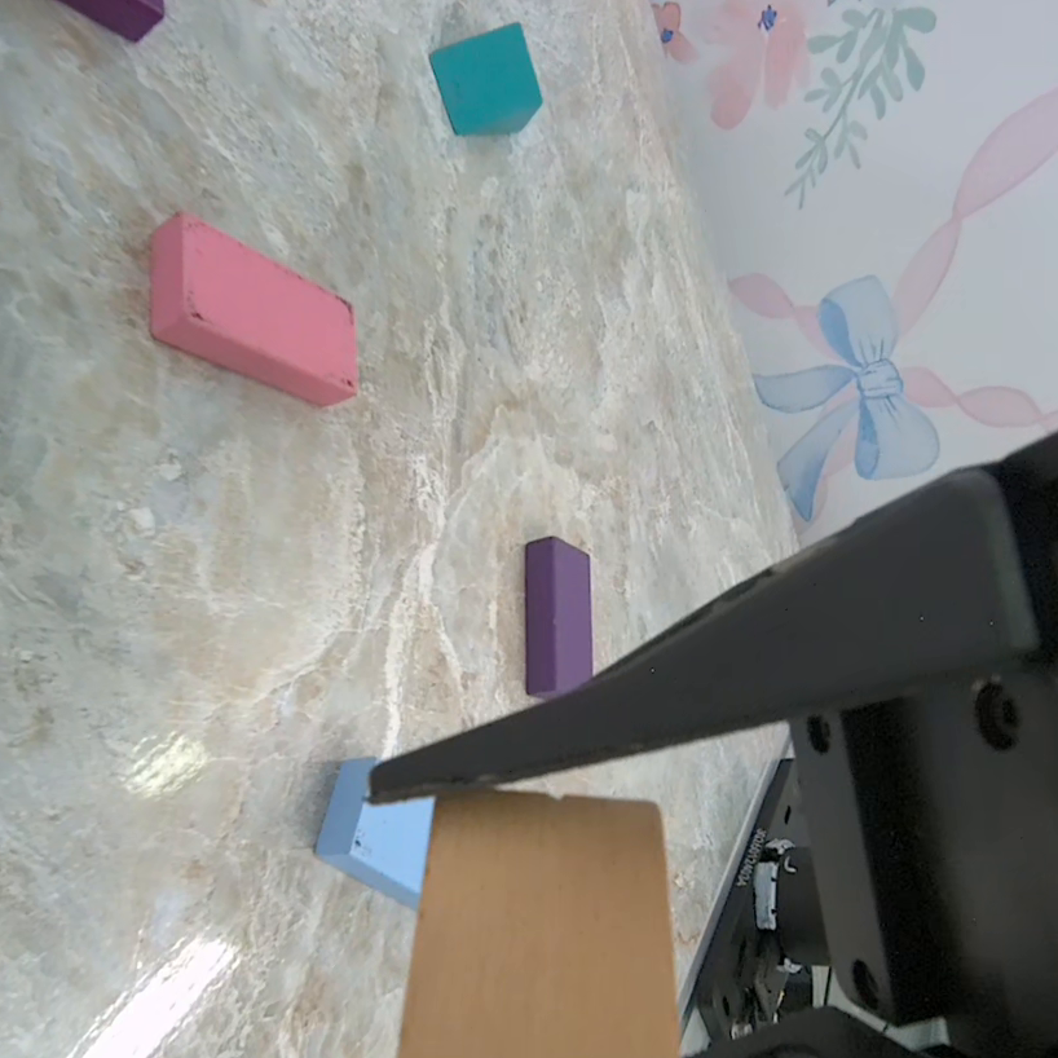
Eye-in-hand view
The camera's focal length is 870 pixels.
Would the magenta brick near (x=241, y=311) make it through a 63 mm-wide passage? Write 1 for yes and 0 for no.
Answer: 1
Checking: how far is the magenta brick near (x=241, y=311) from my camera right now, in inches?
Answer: 9.2 in
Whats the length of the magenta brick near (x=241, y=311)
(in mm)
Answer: 62 mm
